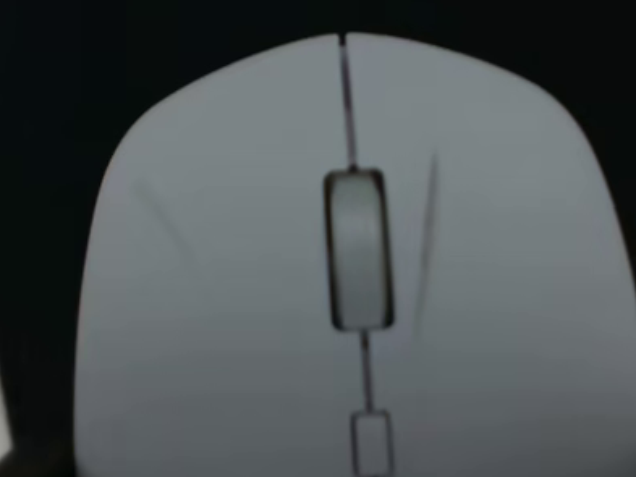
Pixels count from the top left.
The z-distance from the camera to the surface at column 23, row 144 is 20 centimeters.
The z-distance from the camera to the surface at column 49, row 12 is 19 centimeters.
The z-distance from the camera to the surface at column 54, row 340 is 20 centimeters.
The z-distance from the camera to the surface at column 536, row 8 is 20 centimeters.
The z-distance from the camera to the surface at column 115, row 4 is 19 centimeters.
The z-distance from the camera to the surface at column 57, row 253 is 20 centimeters.
